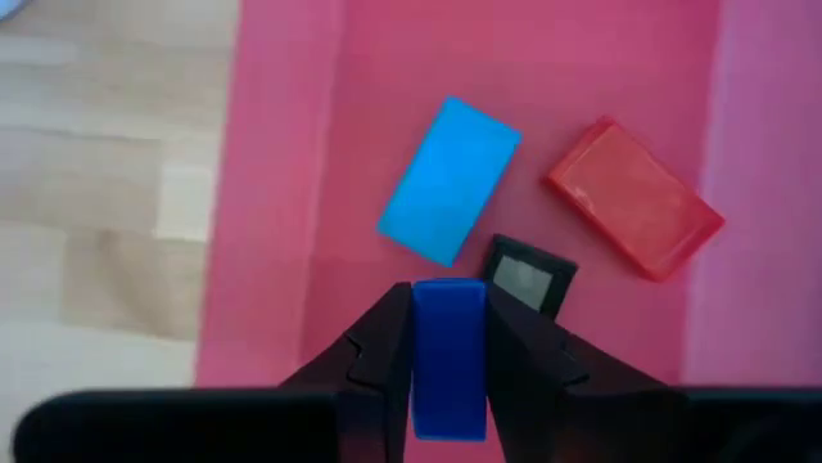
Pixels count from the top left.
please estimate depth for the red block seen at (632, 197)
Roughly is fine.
6 inches

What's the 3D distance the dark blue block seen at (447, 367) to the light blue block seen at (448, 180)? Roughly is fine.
4 inches

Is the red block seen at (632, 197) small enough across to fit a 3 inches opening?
yes

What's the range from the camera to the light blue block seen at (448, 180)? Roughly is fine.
7 inches

